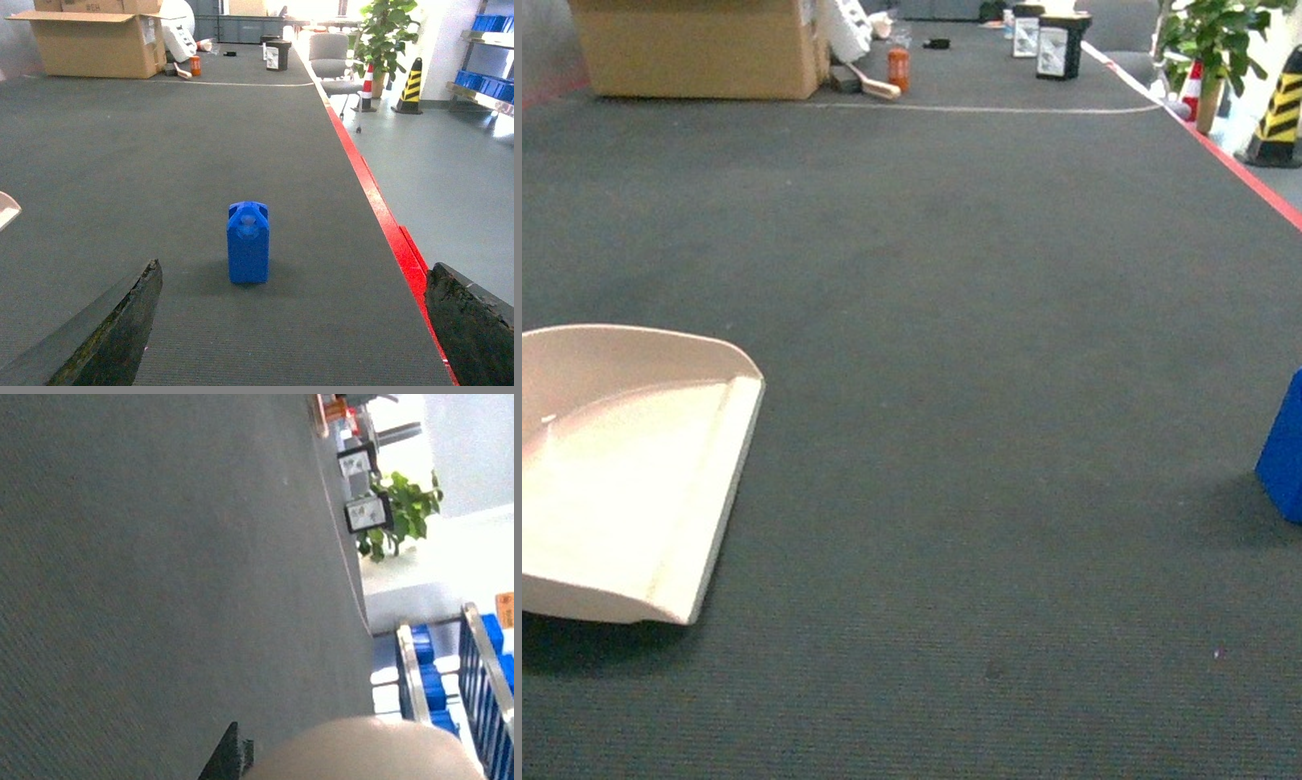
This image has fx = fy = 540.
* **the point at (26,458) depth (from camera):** 18 centimetres
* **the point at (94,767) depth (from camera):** 18 centimetres
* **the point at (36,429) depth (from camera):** 19 centimetres
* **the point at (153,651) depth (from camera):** 24 centimetres
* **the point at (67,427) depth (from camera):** 21 centimetres
